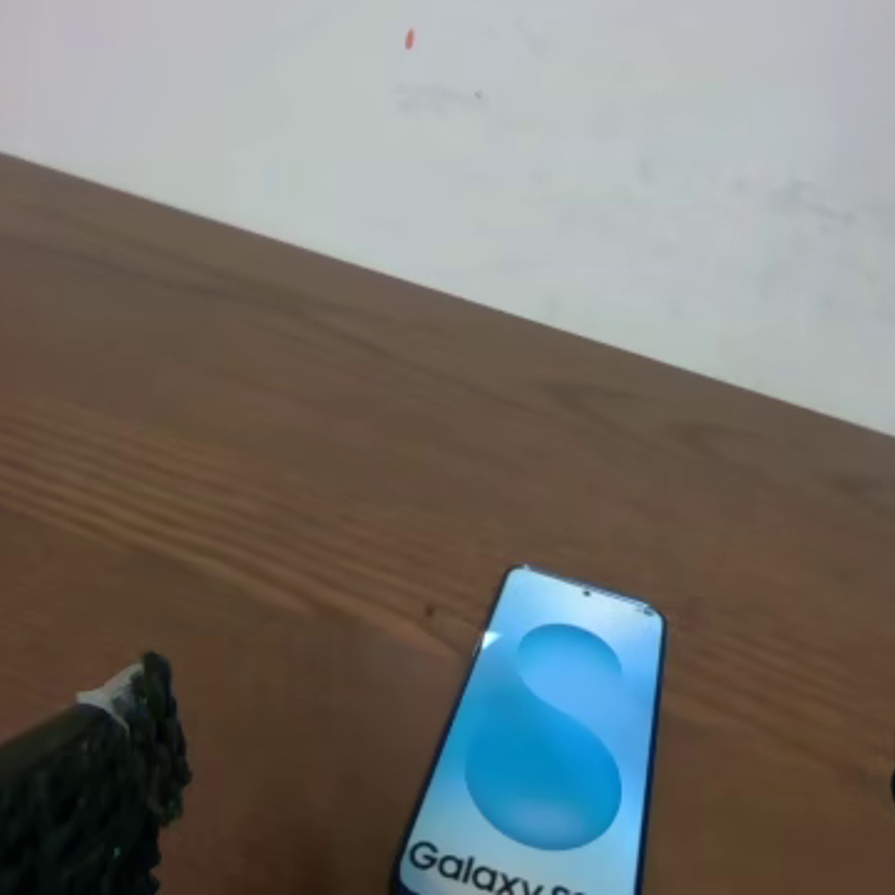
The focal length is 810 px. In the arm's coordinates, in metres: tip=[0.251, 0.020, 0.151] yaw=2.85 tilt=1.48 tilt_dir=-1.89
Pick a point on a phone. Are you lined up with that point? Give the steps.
Phone: at (528, 829)
Going straight down, the gripper lands: below the image
Offset right in the image ~ 0.036 m
Offset up in the image ~ 0.093 m
Image right, in the arm's axes = (cos(yaw), sin(yaw)) = (cos(2.85), sin(2.85)) = (-0.958, 0.287)
Image up, in the arm's axes = (-sin(yaw), cos(yaw)) = (-0.287, -0.958)
Move = offset right * image right + offset up * image up = 0.036 * (-0.958, 0.287) + 0.093 * (-0.287, -0.958) = (-0.061, -0.079) m
Goal = tip + move = (0.251, 0.020) + (-0.061, -0.079) = (0.190, -0.059) m
Length of the move = sqrt((-0.061)**2 + (-0.079)**2) = 0.100 m
Lined up (within 0.02 m)? 0.100 >= 0.02, so no
